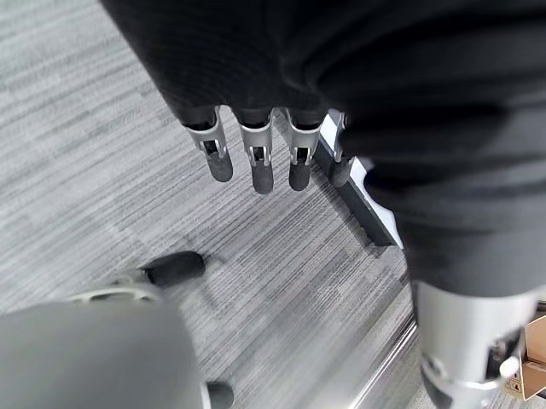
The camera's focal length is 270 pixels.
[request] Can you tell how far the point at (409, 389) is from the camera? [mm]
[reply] Close to 663 mm.
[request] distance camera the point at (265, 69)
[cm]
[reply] It's 7.1 cm away.
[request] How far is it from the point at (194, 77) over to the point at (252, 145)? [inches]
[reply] Approximately 2.8 in.
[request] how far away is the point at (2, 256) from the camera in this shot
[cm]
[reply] Maybe 46.3 cm.
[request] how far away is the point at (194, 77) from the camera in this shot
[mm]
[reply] Depth: 75 mm.
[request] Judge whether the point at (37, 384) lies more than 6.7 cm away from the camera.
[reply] yes
